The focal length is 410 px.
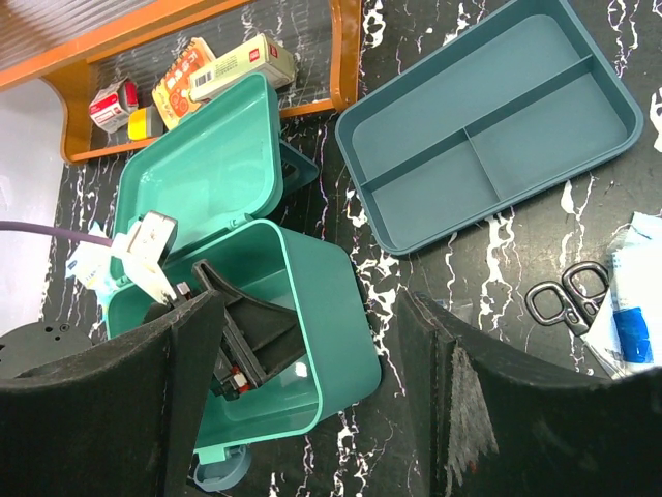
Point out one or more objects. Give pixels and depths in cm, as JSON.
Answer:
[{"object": "table", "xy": [507, 259], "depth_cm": 33.8}, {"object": "darker two-compartment tray", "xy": [537, 114], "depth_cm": 33.8}]

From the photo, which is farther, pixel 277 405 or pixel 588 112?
pixel 277 405

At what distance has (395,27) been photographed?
16.31 inches

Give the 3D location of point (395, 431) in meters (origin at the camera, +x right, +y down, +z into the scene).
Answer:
(0.058, 0.161, 0.366)

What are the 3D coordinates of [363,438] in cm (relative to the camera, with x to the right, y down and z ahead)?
(3.0, 17.4, 38.0)

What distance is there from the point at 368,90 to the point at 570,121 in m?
0.192

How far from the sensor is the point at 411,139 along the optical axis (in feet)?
1.276

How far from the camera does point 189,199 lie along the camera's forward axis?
41.7 centimetres

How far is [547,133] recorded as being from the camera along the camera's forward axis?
332 mm

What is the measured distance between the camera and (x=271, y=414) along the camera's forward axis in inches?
16.71

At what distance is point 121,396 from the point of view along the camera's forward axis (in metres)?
0.075

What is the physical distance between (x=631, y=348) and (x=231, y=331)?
27.1 centimetres

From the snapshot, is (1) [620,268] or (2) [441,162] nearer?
(1) [620,268]

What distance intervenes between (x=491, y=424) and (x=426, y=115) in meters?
0.360

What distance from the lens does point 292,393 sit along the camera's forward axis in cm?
42.0

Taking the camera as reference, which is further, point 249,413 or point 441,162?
point 249,413

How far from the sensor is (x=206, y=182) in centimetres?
41.0

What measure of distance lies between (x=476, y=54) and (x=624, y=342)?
26.8 centimetres
